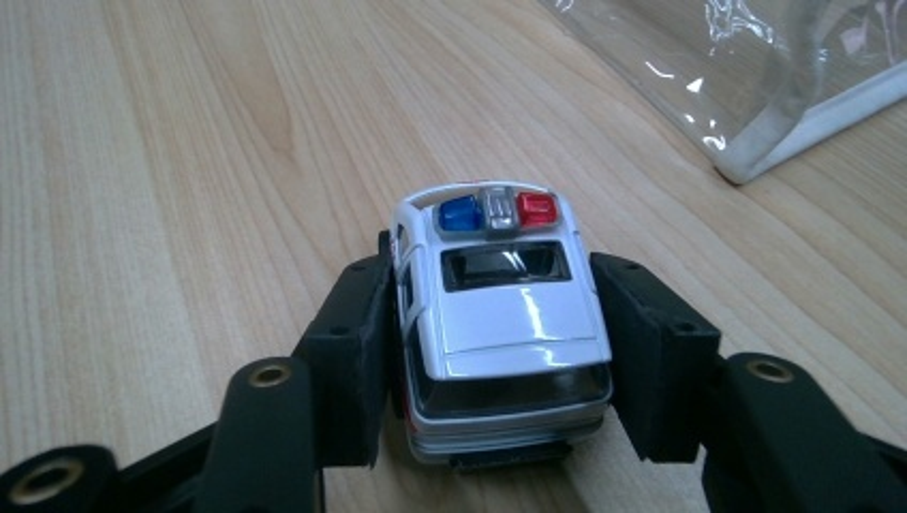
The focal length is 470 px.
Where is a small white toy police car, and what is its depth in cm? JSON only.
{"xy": [505, 355], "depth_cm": 6.9}
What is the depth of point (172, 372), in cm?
11.0
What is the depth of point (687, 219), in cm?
13.2
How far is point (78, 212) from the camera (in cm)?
13.4
